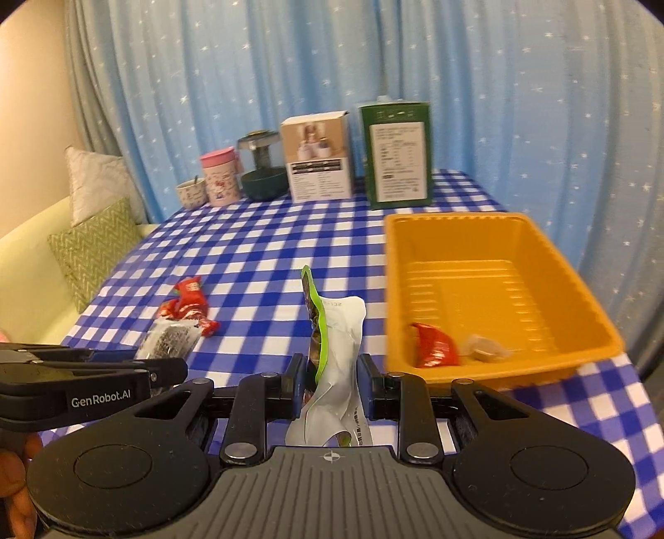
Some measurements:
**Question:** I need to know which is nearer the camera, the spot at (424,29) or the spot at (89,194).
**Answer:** That would be the spot at (424,29).

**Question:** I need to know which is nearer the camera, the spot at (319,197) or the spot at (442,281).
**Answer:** That would be the spot at (442,281).

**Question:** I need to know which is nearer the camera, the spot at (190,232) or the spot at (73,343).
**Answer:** That would be the spot at (73,343).

